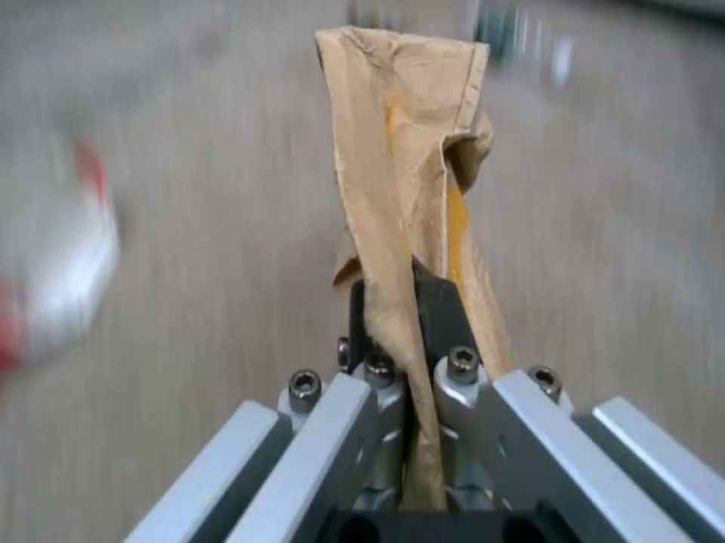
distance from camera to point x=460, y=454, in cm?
9.3 cm

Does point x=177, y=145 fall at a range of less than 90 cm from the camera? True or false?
true

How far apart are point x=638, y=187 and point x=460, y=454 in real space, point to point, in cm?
41.6 cm

